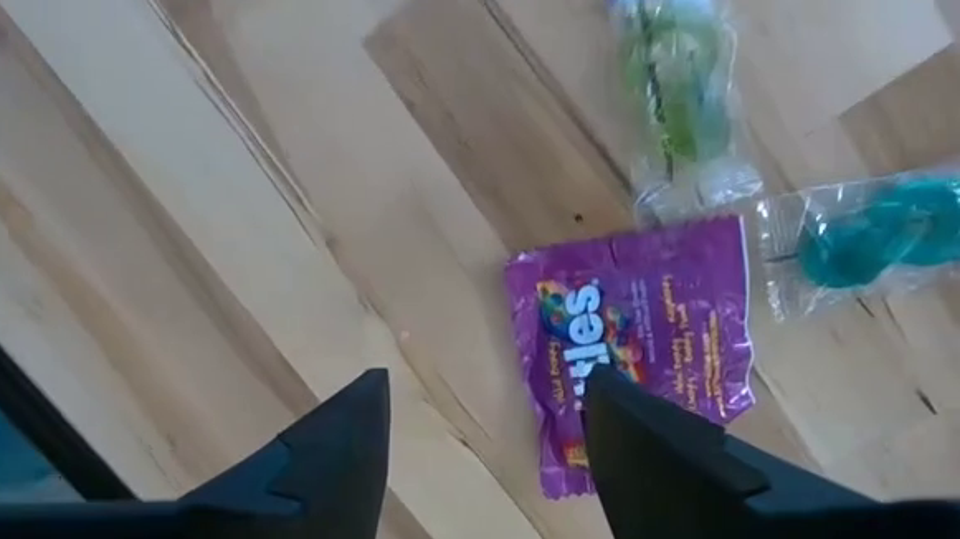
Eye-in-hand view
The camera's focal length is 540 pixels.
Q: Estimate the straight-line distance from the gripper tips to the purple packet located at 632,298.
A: The purple packet located at 632,298 is 8.2 cm away.
